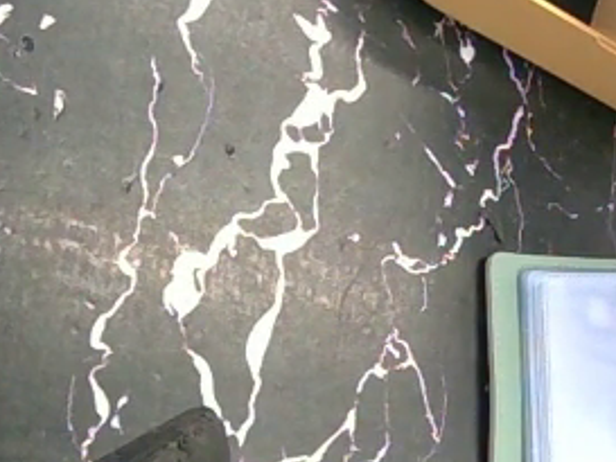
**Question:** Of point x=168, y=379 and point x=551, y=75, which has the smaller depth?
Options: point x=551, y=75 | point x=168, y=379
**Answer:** point x=168, y=379

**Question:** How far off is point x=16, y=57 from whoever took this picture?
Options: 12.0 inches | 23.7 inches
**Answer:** 12.0 inches

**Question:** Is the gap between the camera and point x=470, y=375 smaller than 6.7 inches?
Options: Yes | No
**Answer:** No

